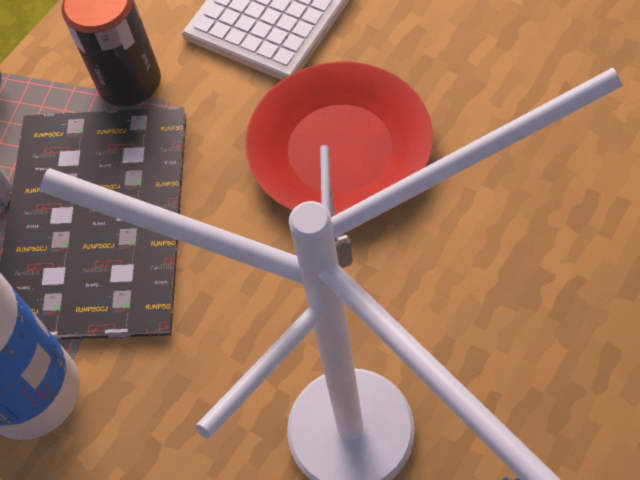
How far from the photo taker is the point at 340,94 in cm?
98.0

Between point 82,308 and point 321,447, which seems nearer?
point 321,447

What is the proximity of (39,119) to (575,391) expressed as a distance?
22.40 inches

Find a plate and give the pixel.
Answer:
(343, 118)

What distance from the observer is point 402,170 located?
0.93 m

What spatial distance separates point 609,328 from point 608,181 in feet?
0.48

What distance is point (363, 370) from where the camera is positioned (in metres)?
0.84

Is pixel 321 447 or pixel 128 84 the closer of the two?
pixel 321 447

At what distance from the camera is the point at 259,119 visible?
96.0cm

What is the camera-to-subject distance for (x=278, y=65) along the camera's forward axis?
99.5 cm

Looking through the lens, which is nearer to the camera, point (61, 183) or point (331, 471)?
point (61, 183)

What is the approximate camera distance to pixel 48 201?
0.95 meters

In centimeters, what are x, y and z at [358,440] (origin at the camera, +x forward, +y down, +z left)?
(81.2, 16.2, -3.1)

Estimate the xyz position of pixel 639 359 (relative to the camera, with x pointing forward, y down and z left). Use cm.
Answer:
(83.8, 10.0, -26.6)

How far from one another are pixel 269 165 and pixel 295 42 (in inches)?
5.63

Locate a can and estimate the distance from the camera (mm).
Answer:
(114, 49), 924 mm

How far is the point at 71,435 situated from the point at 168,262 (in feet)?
0.56

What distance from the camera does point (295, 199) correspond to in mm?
919

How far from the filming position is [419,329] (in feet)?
2.85
